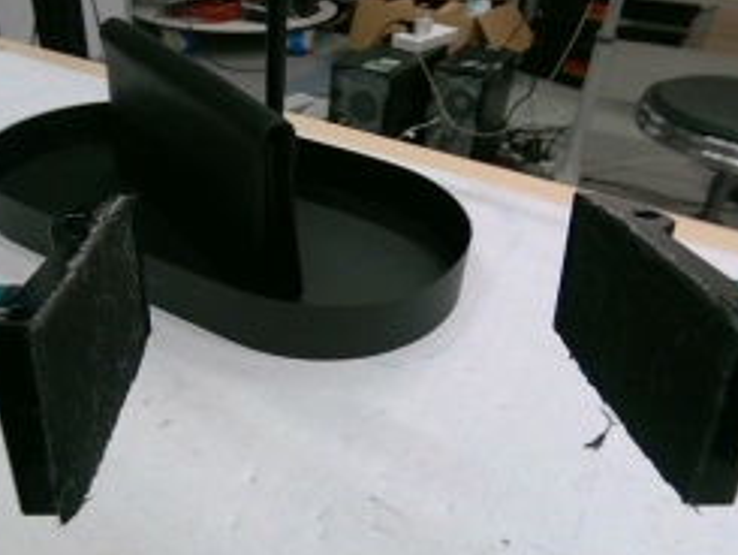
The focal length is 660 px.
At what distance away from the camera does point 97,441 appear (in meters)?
0.087

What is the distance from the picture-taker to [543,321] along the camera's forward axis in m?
0.327

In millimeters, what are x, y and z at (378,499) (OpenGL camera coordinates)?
(3, -77, -230)

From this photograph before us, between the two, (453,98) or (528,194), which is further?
(453,98)

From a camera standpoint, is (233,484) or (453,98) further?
(453,98)

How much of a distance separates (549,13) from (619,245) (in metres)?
2.769

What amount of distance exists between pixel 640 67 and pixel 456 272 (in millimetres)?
1626

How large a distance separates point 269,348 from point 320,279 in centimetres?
6.6

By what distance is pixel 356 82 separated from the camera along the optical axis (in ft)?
5.401

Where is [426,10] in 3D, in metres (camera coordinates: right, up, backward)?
(0.206, 0.984, -2.438)

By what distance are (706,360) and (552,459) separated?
0.183 metres

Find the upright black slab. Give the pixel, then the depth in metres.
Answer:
[206,185], 0.316 metres

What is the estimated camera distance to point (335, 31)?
3.230 meters

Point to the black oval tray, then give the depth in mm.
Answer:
(387,312), 279 mm

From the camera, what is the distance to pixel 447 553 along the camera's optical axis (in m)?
0.216

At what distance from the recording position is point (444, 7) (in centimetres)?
259.7

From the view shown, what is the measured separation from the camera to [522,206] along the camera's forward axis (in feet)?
1.402

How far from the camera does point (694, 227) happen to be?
43.4 centimetres

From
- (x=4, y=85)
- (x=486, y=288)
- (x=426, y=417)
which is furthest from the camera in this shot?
(x=4, y=85)
